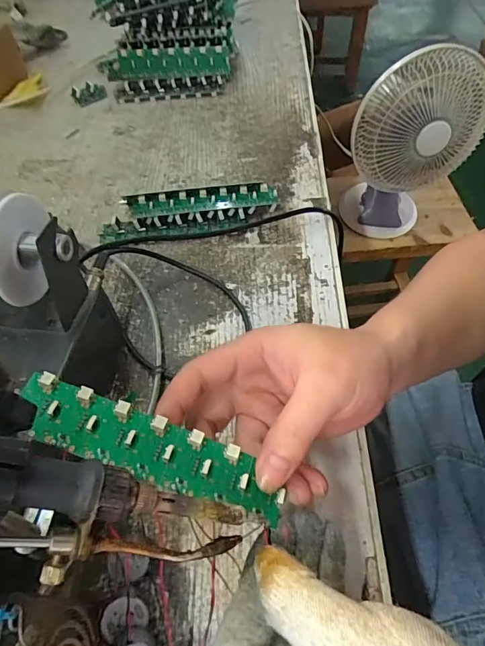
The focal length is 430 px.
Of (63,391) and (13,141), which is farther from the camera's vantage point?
(13,141)

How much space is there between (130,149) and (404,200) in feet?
1.930

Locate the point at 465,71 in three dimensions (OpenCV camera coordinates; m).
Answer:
(0.305, -0.344, 0.595)

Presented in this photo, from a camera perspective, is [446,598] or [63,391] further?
[446,598]

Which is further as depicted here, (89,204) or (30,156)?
(30,156)

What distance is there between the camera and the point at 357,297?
3.632 feet

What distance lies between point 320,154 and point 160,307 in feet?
0.826

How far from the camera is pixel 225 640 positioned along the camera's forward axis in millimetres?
181

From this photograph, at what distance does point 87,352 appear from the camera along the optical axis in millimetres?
339

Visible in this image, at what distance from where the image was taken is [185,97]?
540mm

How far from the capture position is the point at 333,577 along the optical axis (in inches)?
8.25

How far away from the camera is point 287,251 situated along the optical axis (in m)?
0.398

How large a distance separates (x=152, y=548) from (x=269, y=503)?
0.062 meters

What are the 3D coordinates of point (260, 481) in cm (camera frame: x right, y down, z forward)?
(0.9, 7.7, 21.0)

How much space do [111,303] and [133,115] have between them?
28.5 centimetres

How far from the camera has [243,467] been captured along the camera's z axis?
22.1 cm

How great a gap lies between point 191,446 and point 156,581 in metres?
0.100

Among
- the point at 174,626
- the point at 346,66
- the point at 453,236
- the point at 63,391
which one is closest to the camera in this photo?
the point at 63,391

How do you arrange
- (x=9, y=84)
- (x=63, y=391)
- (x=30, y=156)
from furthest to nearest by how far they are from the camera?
(x=9, y=84) → (x=30, y=156) → (x=63, y=391)

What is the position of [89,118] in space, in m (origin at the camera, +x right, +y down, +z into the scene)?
(-0.187, -0.251, 0.533)

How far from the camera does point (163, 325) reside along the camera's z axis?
14.07 inches

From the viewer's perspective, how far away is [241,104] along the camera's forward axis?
1.745ft

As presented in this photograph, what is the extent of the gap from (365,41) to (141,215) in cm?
165.7
